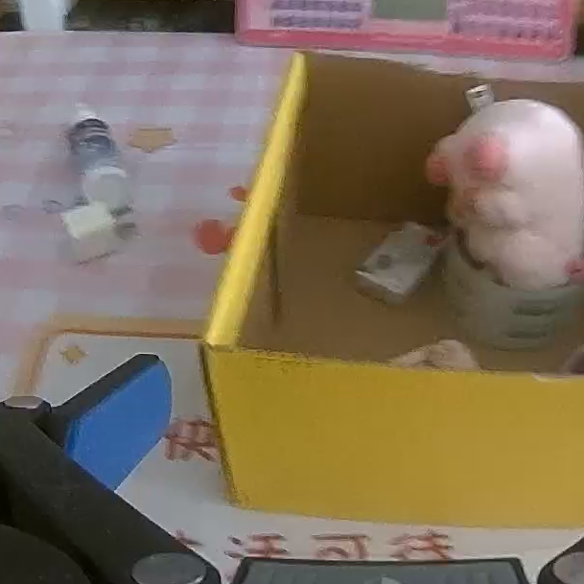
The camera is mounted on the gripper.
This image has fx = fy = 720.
For the grey roll at <513, 313> to end up where the pink plush pig at <523, 193> is, the camera-frame move is 0.0 cm to the right, 6.4 cm up and 2.2 cm back.
Horizontal move in the image needed to bring the small packet to the small bottle: left.
Carrying the yellow cardboard box at <403, 447> to the small bottle means a horizontal move to the left in the frame.
In order to be centred horizontally, the white plug adapter would have to be shifted to the right.
